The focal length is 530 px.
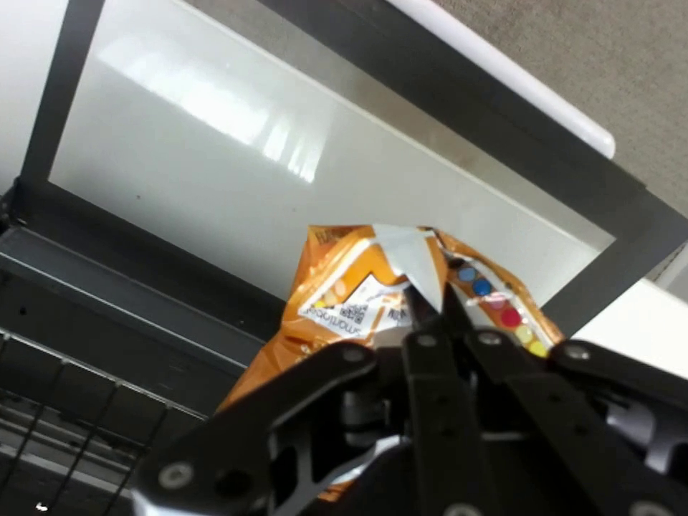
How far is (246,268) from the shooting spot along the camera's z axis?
0.271 m

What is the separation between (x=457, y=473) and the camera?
0.077 meters

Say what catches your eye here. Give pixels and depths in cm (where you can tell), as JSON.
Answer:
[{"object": "lowered door", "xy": [193, 165], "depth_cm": 24.6}, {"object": "wire rack", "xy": [65, 360]}]

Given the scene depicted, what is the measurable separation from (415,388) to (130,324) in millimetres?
202

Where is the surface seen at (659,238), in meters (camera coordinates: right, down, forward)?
(0.144, -0.009, 0.243)

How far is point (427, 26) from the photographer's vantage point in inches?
7.99

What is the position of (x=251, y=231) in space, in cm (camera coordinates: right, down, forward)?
(-4.6, -1.3, 26.2)

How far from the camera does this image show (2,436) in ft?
0.916

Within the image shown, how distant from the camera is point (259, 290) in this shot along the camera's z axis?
0.277m

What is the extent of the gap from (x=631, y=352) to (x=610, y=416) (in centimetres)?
26.4

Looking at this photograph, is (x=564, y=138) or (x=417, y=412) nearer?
(x=417, y=412)

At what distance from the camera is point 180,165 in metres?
0.246

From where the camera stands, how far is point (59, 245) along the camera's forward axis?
0.265 meters

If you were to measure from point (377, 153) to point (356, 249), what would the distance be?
0.289 ft

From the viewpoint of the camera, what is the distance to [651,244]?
0.805ft

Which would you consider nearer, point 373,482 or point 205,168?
point 373,482

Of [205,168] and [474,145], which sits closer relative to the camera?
[474,145]

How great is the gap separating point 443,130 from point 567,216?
71 millimetres
